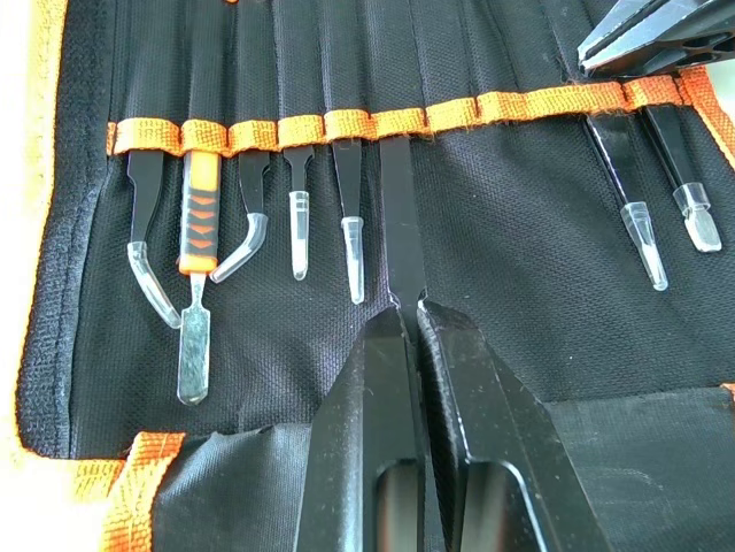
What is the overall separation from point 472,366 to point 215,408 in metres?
0.072

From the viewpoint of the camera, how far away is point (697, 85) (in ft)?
0.463

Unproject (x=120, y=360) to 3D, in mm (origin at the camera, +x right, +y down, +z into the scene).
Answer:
(-62, 22, 112)

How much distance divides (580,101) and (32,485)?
18.3 centimetres

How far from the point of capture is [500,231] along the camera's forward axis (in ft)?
0.416

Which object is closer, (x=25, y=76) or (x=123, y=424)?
(x=123, y=424)

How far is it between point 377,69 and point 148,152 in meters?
0.076

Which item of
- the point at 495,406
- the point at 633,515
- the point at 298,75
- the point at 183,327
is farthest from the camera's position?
the point at 298,75

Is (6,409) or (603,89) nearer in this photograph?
(6,409)

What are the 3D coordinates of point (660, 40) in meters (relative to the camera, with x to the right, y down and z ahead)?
(0.083, -0.066, 0.126)

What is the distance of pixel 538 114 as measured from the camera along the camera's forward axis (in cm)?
14.0

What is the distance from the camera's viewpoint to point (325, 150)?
0.138 meters

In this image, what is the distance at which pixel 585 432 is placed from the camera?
10.0 cm

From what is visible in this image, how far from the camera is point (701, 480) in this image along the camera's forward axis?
0.094 metres

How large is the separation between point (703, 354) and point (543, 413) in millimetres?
75

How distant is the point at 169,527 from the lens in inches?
3.75

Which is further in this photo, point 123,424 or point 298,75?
point 298,75

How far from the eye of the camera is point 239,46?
0.505 feet

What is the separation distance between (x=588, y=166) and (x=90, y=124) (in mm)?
152

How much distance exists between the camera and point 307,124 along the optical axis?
140mm

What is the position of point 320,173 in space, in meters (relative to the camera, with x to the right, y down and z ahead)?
(-0.014, -0.030, 0.136)

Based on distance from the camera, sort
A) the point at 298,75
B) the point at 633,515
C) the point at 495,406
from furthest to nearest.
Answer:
the point at 298,75
the point at 633,515
the point at 495,406

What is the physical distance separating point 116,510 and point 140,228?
0.070 metres
